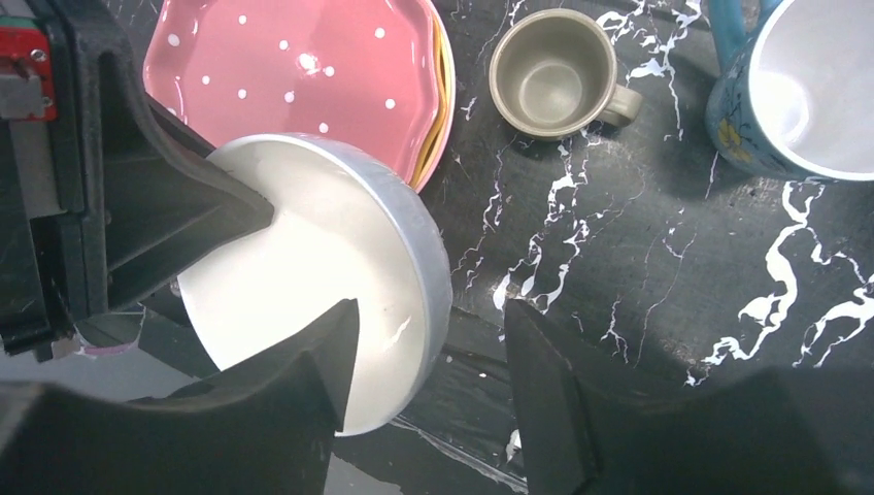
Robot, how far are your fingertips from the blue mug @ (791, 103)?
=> ~25.3 cm
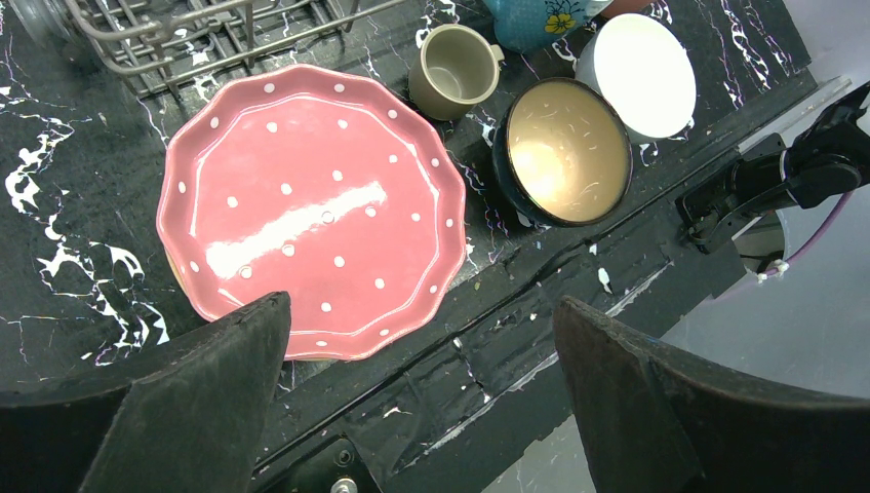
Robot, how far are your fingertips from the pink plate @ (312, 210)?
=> ~17.0 cm
